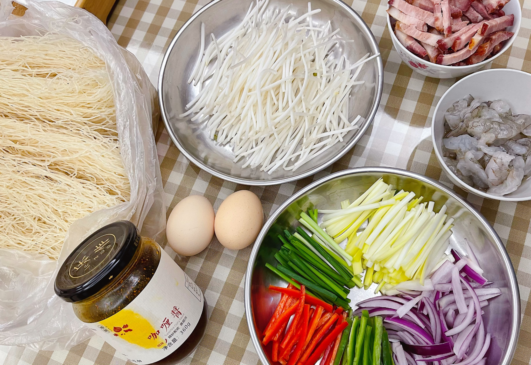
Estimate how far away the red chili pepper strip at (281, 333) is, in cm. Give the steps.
Endpoints: (287, 319), (272, 342)
Actual size: about 2.4 cm
Size in the image = sqrt((287 - 272)^2 + (342 - 319)^2) = 27 px
Focal length: about 700 px
Depth = focal length * actual size / size in the image = 700 * 2.4 / 27 = 62.2 cm
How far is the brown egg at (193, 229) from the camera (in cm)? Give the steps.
Endpoints: (191, 195), (191, 255)
Actual size: about 5.5 cm
Size in the image = 255 - 195 = 60 px
Depth = focal length * actual size / size in the image = 700 * 5.5 / 60 = 64.2 cm
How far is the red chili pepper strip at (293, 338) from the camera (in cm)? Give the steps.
Endpoints: (310, 305), (283, 363)
Actual size: about 5.5 cm
Size in the image = sqrt((310 - 283)^2 + (363 - 305)^2) = 64 px
Depth = focal length * actual size / size in the image = 700 * 5.5 / 64 = 60.2 cm
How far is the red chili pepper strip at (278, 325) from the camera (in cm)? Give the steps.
Endpoints: (298, 301), (263, 342)
Actual size: about 4.7 cm
Size in the image = sqrt((298 - 263)^2 + (342 - 301)^2) = 54 px
Depth = focal length * actual size / size in the image = 700 * 4.7 / 54 = 60.9 cm
